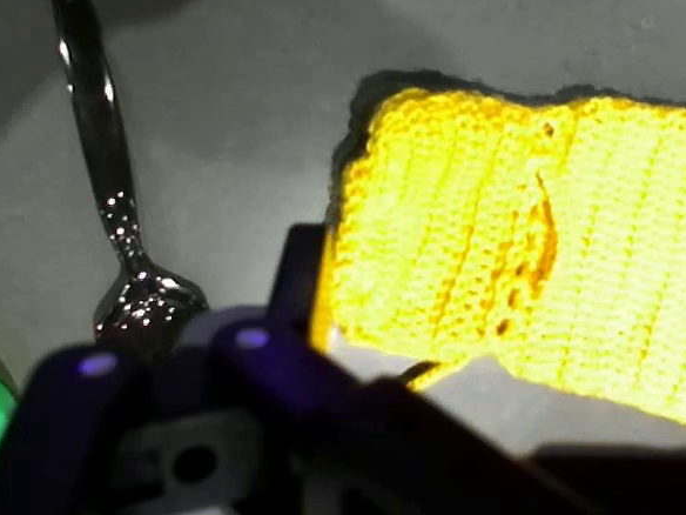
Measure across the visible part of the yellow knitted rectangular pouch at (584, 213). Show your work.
True size ~ 15.5 cm
Endpoints: (545, 383), (612, 98)
Size in pixels = sqrt((612 - 545)**2 + (383 - 98)**2) = 293 px
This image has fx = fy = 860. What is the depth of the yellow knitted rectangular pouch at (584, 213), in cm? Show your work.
Distance from the camera = focal length * true size / size in pixels = 860 * 15.5 / 293 = 45.5 cm
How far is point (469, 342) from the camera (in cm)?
44.3
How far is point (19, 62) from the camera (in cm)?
42.7
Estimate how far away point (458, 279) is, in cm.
44.6
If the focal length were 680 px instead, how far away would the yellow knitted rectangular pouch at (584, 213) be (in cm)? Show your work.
Distance from the camera = focal length * true size / size in pixels = 680 * 15.5 / 293 = 36.0 cm
